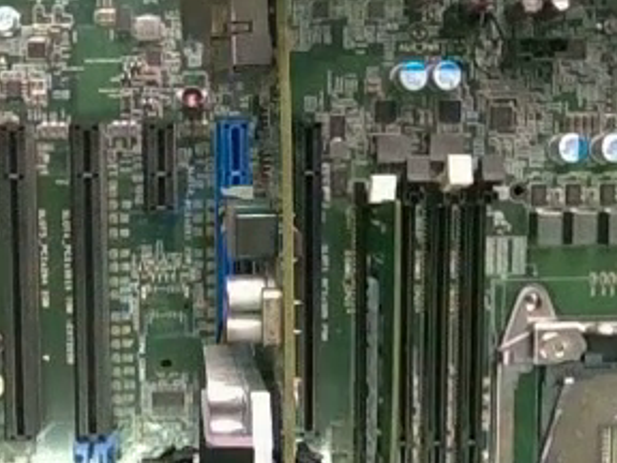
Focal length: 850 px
From this vantage point, how far off is the motherboard seen at <95, 239>? No need to be exact. Reply in plain English. Answer: The depth is 9 inches.
From this vantage point, how far off is the spot at <88, 316>? No need to be exact. Reply in plain English. Answer: The depth is 9 inches.
From this vantage point, how far off is the spot at <200, 239>? No need to be exact. Reply in plain English. Answer: The depth is 10 inches.
